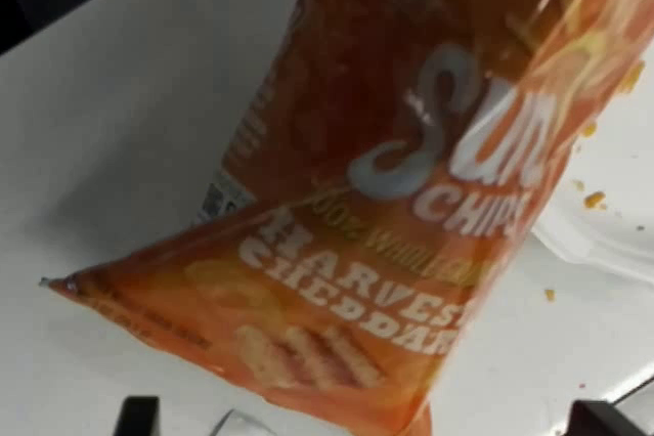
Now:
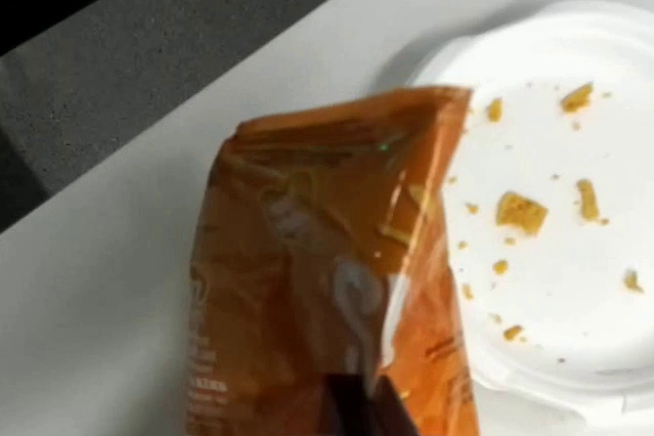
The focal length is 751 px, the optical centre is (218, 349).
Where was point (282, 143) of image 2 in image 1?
out of view
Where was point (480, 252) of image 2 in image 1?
hidden
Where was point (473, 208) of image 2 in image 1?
hidden
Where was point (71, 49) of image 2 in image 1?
out of view
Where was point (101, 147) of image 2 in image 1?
out of view
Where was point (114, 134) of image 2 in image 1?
out of view
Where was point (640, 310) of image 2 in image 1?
out of view
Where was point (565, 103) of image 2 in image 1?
out of view
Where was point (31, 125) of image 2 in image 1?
out of view
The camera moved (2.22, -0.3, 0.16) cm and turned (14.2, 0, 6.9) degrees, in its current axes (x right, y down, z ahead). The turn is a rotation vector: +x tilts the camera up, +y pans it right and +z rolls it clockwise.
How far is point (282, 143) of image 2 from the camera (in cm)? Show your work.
Same point in image 1: out of view, so can't triangulate
Depth ≈ 16.9 cm
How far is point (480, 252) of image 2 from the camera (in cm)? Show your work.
Same point in image 1: hidden, so can't triangulate
Depth ≈ 26.0 cm
